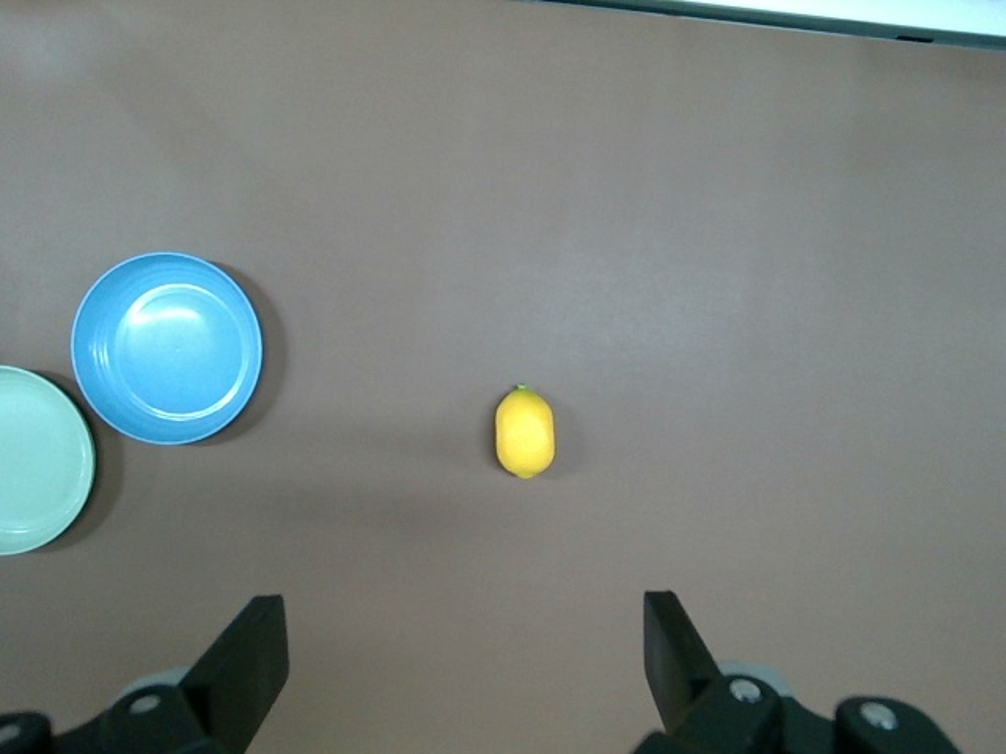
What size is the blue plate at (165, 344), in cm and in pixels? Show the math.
Actual size ≈ 19.8 cm
Edges: (166, 252), (166, 443)
Size in the image = 443 - 252 = 191 px
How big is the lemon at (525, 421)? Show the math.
Actual size ≈ 9.2 cm
Edges: (525, 385), (525, 478)
Size in the image = 478 - 385 = 93 px
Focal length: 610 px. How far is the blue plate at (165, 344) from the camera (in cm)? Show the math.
Depth = focal length · actual size / size in the image = 610 · 19.8 / 191 = 63.2 cm
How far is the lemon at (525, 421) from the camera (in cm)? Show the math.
Depth = focal length · actual size / size in the image = 610 · 9.2 / 93 = 60.3 cm
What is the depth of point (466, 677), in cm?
65.0
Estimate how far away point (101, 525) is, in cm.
65.1
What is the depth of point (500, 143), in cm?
63.1
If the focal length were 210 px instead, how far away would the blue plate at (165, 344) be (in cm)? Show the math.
Depth = focal length · actual size / size in the image = 210 · 19.8 / 191 = 21.8 cm
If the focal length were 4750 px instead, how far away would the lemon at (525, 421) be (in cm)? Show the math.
Depth = focal length · actual size / size in the image = 4750 · 9.2 / 93 = 469.9 cm
